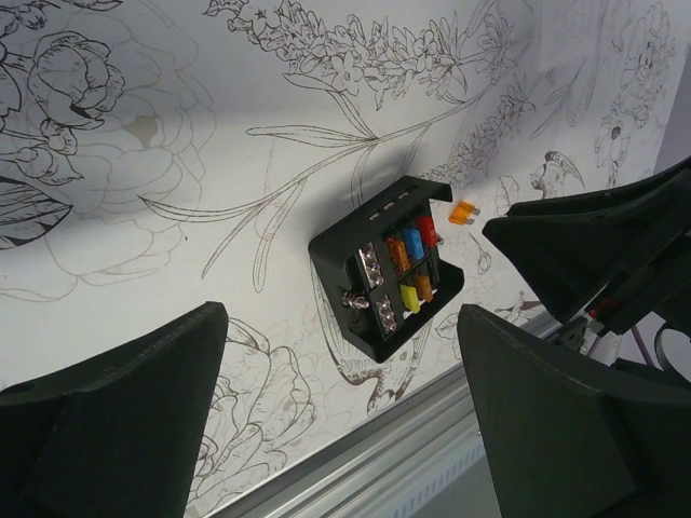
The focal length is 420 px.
<question>Tell me the distance between the spot at pixel <546, 423> and the spot at pixel <247, 493>.
1) 150 mm
2) 247 mm
3) 91 mm</question>
<answer>2</answer>
<question>In three-dimensional space, how far apart are the spot at pixel <215, 189> and the spot at pixel <286, 234>?
1) 47 mm
2) 28 mm</question>
<answer>1</answer>
<question>Work out how far the spot at pixel <482, 221> is from the spot at pixel <600, 295>.
1) 60 mm
2) 30 mm
3) 15 mm
4) 122 mm</question>
<answer>4</answer>
<question>is the spot at pixel <215, 189> closer than 400 mm to the camera
1) No
2) Yes</question>
<answer>2</answer>
